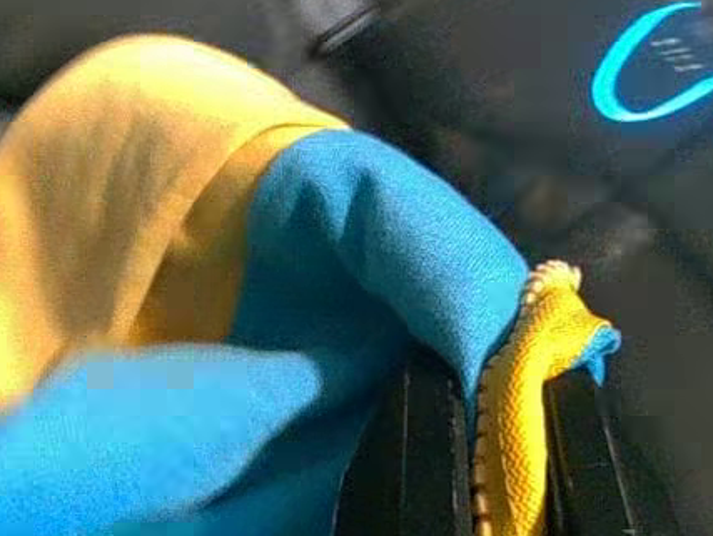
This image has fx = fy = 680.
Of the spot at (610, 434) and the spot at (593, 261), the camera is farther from the spot at (593, 261).
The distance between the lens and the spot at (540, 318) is 8.5 centimetres.
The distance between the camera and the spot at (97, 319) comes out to 13.5 centimetres.
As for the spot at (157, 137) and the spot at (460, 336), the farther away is the spot at (157, 137).
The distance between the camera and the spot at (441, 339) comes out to 8.6 centimetres.
